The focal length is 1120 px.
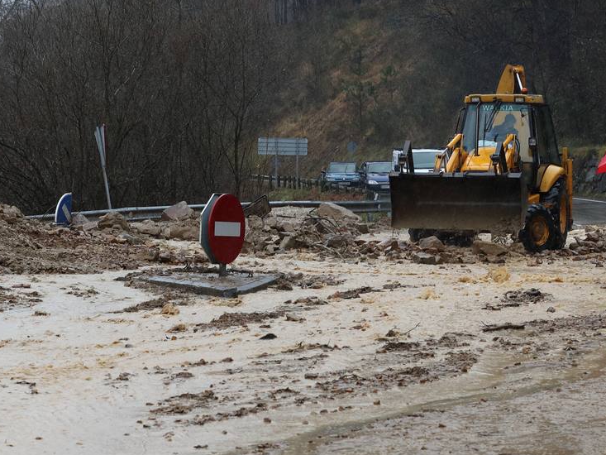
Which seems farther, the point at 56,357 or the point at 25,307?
the point at 25,307

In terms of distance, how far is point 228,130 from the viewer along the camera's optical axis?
122ft

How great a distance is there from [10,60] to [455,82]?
25258 millimetres

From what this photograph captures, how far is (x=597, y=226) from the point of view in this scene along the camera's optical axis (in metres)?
27.0

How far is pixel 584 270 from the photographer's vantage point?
1654cm

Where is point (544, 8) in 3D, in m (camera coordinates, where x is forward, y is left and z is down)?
(46.75, -10.14, -9.18)

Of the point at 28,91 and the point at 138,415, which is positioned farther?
the point at 28,91

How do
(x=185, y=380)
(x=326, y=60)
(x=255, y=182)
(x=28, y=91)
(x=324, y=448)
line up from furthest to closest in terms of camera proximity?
(x=326, y=60)
(x=255, y=182)
(x=28, y=91)
(x=185, y=380)
(x=324, y=448)

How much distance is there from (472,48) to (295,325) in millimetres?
40757

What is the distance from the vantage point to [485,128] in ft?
65.6

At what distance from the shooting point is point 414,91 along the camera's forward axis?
5619cm

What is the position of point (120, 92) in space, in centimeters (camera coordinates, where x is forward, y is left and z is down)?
(3331, 542, -402)

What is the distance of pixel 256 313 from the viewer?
12140 mm

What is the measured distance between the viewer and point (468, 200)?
1859 cm

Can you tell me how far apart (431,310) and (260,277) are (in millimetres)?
3199

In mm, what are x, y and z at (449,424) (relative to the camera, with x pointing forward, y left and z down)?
(7232, -948, 1277)

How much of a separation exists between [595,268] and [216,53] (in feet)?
71.9

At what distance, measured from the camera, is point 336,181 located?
4448cm

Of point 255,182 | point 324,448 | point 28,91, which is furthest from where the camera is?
point 255,182

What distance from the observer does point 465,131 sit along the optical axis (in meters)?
20.0

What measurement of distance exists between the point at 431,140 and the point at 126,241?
34.1 meters

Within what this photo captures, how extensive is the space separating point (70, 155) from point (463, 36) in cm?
2378

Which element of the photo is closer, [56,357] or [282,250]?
[56,357]
